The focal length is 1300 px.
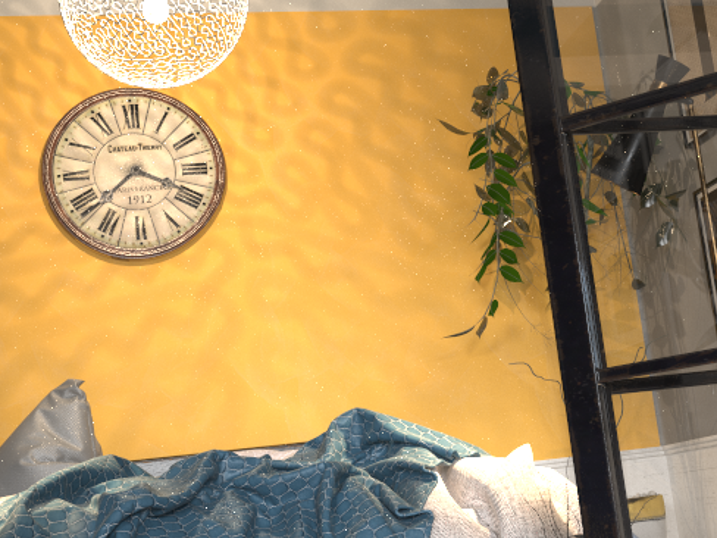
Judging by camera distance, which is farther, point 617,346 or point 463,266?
point 463,266

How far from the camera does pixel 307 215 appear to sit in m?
5.48

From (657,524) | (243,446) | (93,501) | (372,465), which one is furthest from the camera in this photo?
(243,446)

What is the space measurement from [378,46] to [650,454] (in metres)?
3.40

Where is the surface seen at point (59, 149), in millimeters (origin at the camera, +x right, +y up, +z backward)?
(-1194, 482, -5299)

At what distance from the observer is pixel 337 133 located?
558cm

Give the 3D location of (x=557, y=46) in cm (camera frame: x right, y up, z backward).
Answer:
(44, 49, -284)

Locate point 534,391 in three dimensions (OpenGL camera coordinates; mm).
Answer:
(746, -521, -5495)

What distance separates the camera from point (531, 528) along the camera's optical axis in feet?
10.1

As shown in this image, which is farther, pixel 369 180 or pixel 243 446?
pixel 369 180

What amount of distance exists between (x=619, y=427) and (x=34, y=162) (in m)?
3.31

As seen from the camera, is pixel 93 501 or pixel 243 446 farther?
pixel 243 446

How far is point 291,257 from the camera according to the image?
5423mm

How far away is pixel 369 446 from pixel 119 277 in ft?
6.45

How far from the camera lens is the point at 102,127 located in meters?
5.34

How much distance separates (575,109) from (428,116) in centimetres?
290

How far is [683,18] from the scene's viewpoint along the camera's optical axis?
2672 mm

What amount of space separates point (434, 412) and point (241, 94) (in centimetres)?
156

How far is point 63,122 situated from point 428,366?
1.79 metres

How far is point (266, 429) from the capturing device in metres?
5.25

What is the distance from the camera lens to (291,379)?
5.31 metres

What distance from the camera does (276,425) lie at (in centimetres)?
526

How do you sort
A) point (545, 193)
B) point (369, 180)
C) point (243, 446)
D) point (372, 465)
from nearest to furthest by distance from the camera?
point (545, 193) → point (372, 465) → point (243, 446) → point (369, 180)
